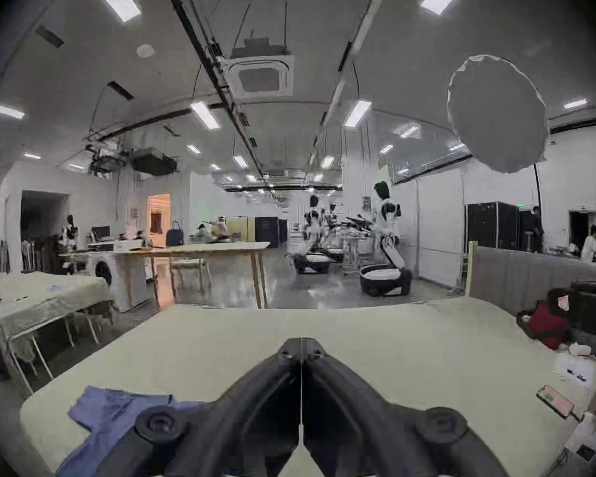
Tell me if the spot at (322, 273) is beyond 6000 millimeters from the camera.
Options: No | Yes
No
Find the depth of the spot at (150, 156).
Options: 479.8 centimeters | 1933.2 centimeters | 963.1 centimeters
479.8 centimeters
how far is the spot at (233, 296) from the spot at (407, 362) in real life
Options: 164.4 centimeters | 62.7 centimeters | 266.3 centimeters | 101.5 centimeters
266.3 centimeters
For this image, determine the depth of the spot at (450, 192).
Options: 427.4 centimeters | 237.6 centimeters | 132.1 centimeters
237.6 centimeters
